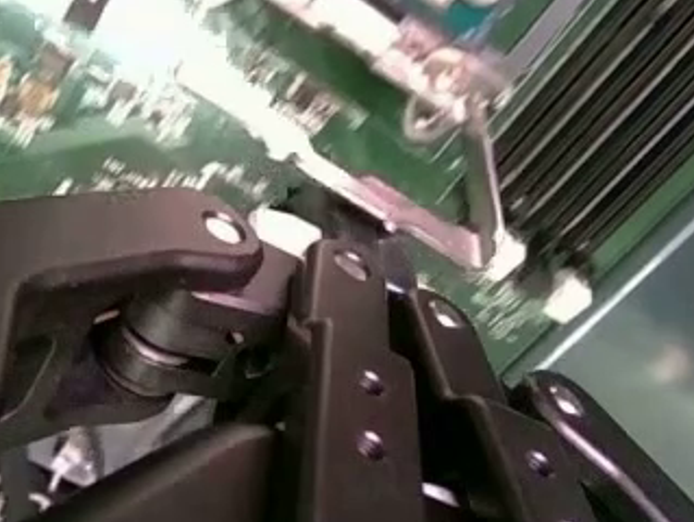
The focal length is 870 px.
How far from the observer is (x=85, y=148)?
20.1cm

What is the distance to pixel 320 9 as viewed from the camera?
0.594 ft

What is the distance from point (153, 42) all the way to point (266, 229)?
74mm

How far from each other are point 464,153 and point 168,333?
112 mm

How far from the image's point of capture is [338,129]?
201 mm

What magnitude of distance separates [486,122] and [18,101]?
0.353 feet

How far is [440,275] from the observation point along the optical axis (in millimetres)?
221

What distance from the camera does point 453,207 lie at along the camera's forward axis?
0.212 m

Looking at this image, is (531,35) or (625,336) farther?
(625,336)

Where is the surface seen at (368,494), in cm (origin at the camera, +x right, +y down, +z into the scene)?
(0.2, 2.1, 7.9)

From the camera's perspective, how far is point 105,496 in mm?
74

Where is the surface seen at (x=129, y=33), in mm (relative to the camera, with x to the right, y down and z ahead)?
(-48, -50, 187)

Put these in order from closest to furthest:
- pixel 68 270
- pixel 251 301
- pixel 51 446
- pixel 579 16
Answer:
pixel 68 270, pixel 251 301, pixel 579 16, pixel 51 446

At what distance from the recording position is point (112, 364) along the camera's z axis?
111 millimetres

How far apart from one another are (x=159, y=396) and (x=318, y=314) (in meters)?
0.025

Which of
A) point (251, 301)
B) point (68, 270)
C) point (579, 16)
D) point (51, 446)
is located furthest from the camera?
point (51, 446)

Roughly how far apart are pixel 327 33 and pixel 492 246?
60 millimetres

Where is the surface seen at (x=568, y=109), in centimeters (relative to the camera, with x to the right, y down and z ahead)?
(4.9, -3.4, 19.8)

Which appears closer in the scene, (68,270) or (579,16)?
(68,270)

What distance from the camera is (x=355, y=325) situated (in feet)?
0.361

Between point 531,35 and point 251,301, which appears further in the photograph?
point 531,35

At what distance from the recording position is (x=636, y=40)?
0.623 ft
